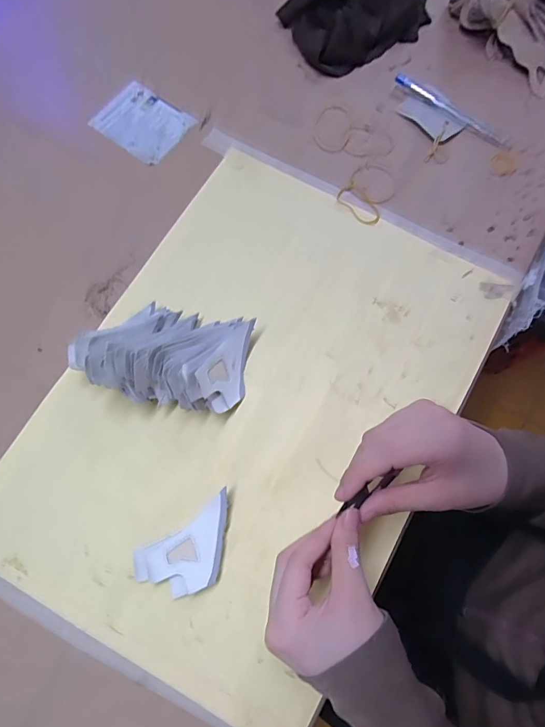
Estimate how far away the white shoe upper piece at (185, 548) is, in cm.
32.9
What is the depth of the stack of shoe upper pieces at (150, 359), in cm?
34.6
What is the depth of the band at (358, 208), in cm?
41.3
